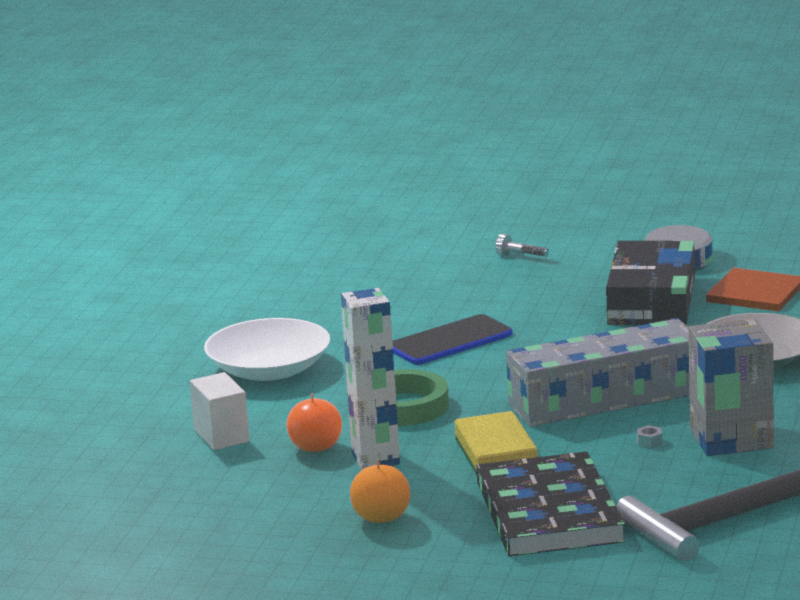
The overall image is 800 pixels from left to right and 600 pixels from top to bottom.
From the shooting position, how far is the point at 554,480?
2.86 m

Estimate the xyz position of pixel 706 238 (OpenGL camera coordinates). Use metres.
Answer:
(0.383, 0.077, -3.444)

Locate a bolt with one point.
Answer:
(509, 246)

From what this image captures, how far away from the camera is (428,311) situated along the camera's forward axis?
3.37 metres

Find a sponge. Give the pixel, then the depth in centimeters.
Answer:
(493,439), 295.6 centimeters

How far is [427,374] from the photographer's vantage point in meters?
3.13

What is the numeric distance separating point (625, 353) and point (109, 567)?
25.12 inches

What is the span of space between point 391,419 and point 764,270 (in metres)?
0.69

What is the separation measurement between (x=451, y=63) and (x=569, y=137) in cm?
41.8

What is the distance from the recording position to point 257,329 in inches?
129.08

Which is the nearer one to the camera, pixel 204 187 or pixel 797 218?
pixel 797 218

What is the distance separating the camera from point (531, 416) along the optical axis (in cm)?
303.4

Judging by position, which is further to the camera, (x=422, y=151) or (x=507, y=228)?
(x=422, y=151)

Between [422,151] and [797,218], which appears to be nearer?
[797,218]

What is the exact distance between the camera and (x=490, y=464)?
2.91 meters

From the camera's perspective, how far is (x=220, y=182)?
3846 millimetres

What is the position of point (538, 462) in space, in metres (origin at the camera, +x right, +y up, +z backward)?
(0.146, -0.171, -2.906)

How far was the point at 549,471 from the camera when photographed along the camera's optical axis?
288.4cm

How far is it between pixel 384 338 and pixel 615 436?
0.948ft
